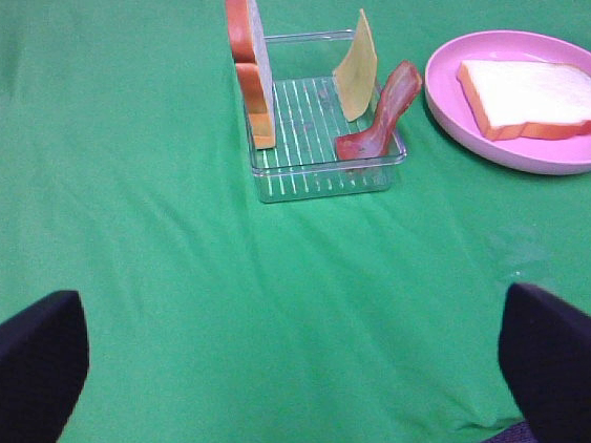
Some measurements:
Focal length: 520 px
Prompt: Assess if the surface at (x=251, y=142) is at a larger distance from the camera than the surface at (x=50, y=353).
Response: yes

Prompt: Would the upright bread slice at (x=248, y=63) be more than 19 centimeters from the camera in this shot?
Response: yes

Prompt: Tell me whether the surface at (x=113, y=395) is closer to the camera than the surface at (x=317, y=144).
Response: yes

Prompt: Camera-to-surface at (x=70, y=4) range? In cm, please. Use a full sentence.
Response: From the lens, the surface at (x=70, y=4) is about 65.1 centimeters away.

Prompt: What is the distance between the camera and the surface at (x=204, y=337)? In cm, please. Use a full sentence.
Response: The image puts the surface at (x=204, y=337) at a depth of 38.8 centimeters.

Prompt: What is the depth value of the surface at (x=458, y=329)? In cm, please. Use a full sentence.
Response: From the look of it, the surface at (x=458, y=329) is 39.6 centimeters from the camera.

